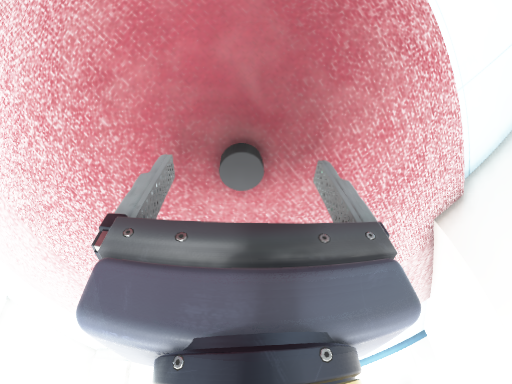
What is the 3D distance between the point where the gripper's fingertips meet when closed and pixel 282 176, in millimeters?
57

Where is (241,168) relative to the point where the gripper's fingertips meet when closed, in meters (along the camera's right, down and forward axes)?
(-0.004, -0.001, 0.015)

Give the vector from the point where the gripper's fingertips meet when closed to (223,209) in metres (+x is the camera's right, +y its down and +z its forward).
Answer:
(-0.027, 0.037, 0.065)

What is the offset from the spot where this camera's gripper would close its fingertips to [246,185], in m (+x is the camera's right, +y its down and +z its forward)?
(0.000, 0.013, 0.025)

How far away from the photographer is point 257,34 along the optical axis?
13.3cm

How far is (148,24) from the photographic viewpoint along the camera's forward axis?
118 millimetres

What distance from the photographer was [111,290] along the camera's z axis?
0.156 ft

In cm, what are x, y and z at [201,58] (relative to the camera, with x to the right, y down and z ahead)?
(-4.2, -10.3, 14.1)

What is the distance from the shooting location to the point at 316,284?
57mm

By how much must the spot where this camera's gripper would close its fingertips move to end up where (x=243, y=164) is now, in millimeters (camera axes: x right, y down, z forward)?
(-2, -4, 13)

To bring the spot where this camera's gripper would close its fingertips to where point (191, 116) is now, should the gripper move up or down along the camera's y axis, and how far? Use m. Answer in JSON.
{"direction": "up", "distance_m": 0.045}

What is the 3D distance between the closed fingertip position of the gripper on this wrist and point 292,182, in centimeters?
6.8

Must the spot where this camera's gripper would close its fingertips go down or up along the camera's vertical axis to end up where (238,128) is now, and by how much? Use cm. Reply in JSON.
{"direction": "up", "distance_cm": 3.6}

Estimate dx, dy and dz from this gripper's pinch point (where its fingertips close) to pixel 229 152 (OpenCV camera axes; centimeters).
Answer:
(-1.4, -1.4, 1.2)

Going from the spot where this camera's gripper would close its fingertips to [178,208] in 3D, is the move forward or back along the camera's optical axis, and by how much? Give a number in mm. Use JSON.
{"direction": "forward", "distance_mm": 60}

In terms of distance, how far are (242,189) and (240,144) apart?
1.55 inches

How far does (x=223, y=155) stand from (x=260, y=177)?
0.122 feet

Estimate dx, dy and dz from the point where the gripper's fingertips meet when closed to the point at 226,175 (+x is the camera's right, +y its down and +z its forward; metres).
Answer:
(-0.017, 0.005, 0.018)

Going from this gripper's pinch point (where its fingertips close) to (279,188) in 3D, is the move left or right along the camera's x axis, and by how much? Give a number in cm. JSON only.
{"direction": "right", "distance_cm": 3.2}

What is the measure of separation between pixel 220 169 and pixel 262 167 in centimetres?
3.5
